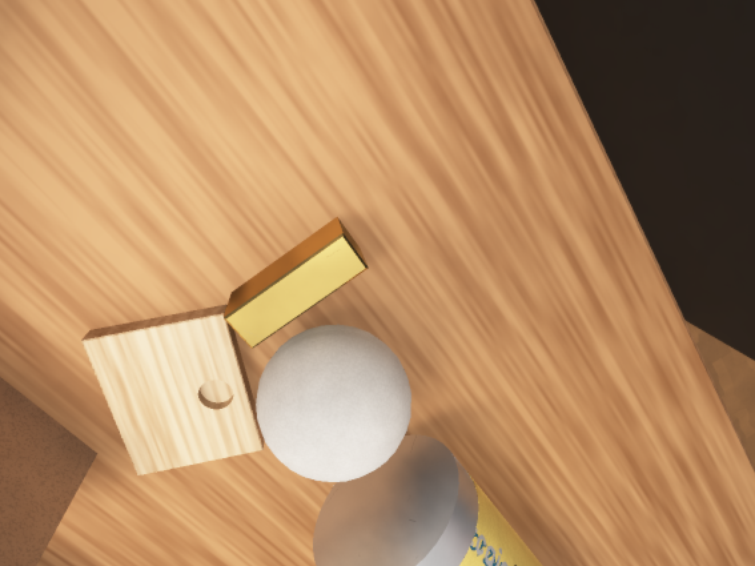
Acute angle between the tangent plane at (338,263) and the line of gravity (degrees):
90
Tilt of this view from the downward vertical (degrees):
22
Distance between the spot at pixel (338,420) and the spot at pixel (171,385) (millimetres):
77
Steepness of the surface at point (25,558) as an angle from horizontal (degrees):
90
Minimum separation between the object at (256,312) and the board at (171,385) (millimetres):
5
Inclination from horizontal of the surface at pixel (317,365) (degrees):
61
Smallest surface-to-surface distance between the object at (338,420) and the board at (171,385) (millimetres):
11
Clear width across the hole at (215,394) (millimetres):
14
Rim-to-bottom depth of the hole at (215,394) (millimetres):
5
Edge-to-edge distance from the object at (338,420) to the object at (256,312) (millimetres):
6
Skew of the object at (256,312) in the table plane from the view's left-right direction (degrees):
34
